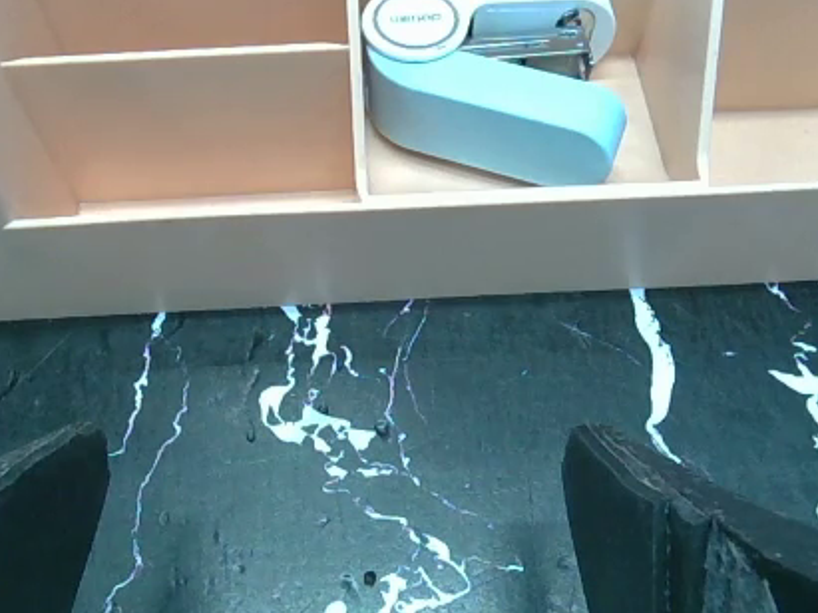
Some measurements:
From the wrist camera, does the pale blue stapler at pixel (x=494, y=74) show up left or right of the gripper? -> To bring the tool in line with the pale blue stapler at pixel (x=494, y=74), nudge it right.
I need to know whether the orange rack at pixel (x=337, y=245) is less than 1 in from the hand's fingertips. Write 1 for yes and 0 for no. -> 0
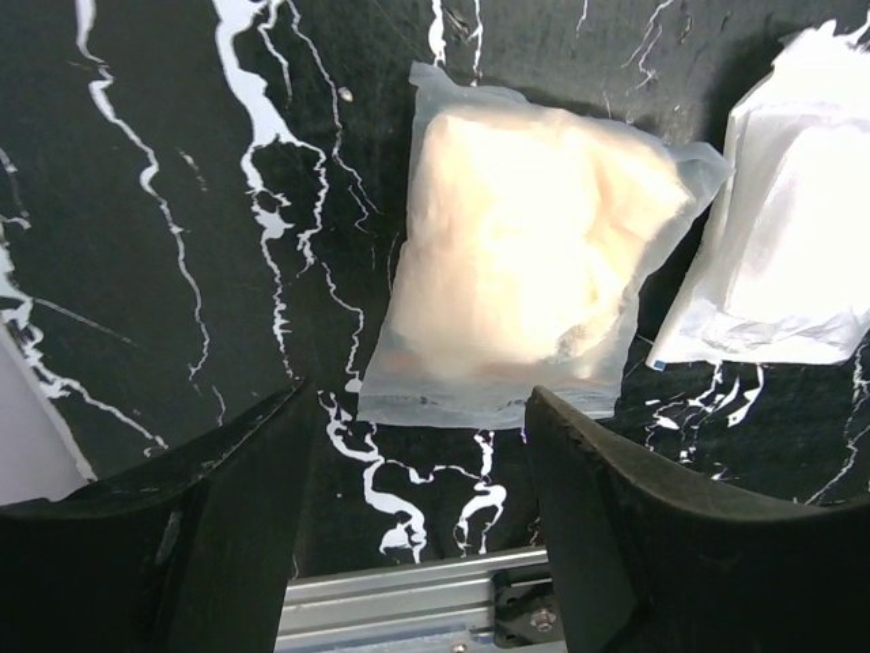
From the wrist camera, does the cream cotton packet at pixel (x=530, y=291) show up left or right of the gripper? -> To bring the tool in line with the cream cotton packet at pixel (x=530, y=291), nudge it right.
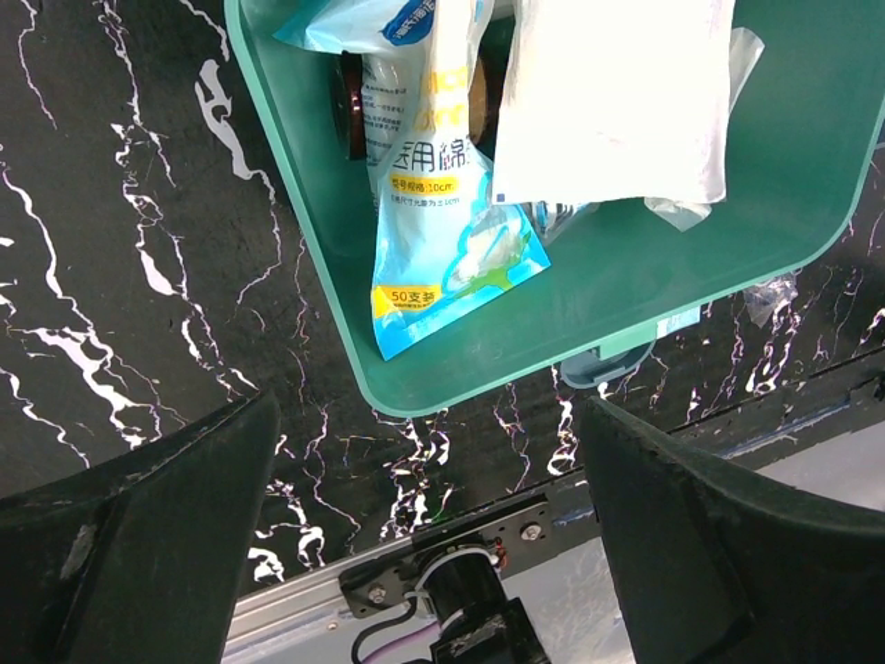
From the wrist camera, does the white packet at pixel (x=609, y=83) show up left or right of the gripper? -> To bring the tool in line with the white packet at pixel (x=609, y=83), nudge it right.
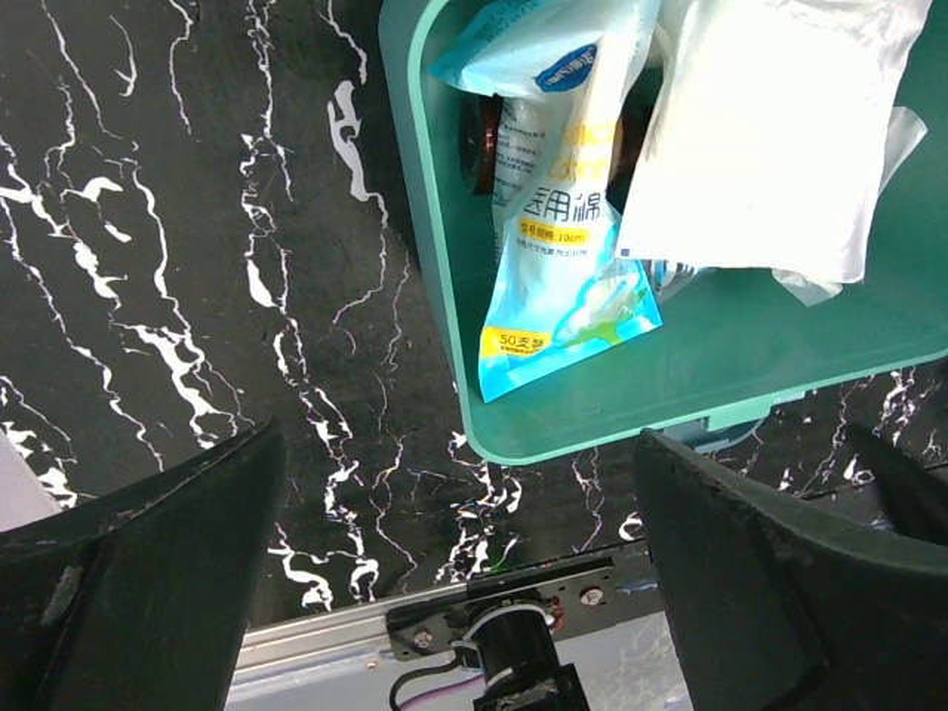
From the wrist camera, does the white pouch at pixel (x=770, y=134) show up left or right of the gripper? -> To bring the tool in line with the white pouch at pixel (x=770, y=134), nudge it right.
